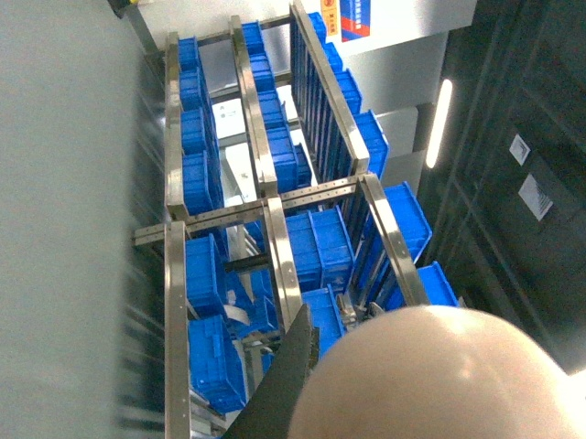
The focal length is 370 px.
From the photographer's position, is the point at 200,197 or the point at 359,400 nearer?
the point at 359,400

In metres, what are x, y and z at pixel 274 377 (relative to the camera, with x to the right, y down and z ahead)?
(-0.007, 0.036, 0.087)

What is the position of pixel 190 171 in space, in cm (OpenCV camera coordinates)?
(-67.7, -34.2, 224.8)

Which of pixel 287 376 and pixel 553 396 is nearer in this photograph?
pixel 553 396

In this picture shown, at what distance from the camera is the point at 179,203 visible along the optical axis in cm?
208.2

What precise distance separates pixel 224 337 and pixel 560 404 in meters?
1.870

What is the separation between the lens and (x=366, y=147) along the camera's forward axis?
2.213 m

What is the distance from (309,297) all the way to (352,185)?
788mm

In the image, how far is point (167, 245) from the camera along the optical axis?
1.930 meters

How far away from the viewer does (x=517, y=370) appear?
2.57 inches

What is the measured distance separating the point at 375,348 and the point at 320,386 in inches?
0.55

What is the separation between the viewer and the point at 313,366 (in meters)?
0.094

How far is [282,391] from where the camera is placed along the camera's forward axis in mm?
82

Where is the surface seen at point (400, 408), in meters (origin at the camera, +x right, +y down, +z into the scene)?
(0.017, 0.032, 0.064)

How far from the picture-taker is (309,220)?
198.4 centimetres

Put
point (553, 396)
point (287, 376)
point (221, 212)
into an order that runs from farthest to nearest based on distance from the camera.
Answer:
point (221, 212) → point (287, 376) → point (553, 396)

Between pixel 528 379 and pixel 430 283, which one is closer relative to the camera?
pixel 528 379

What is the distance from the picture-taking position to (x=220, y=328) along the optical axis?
1.765 meters

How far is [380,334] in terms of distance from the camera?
0.261ft

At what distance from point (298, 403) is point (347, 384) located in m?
0.013

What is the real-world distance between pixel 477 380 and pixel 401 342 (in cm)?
1.6

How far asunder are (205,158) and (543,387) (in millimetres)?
2378

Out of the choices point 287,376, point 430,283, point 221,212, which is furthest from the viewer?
point 221,212
